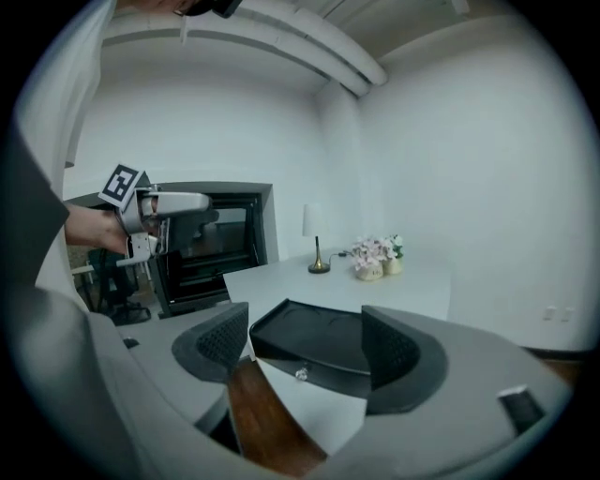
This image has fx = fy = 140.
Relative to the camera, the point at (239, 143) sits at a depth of 86 centimetres.
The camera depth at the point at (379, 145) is 102 centimetres.
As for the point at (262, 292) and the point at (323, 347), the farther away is the point at (262, 292).
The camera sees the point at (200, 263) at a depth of 126 centimetres.
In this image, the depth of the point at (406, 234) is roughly 98 centimetres.
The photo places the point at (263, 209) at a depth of 121 centimetres.
